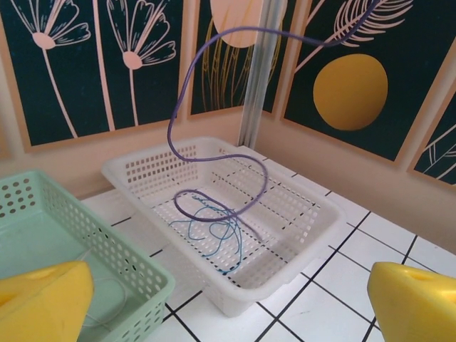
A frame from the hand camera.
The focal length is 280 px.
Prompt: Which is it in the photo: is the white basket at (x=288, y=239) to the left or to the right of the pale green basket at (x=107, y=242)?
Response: right

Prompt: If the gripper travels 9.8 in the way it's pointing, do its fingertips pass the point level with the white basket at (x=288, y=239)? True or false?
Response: false

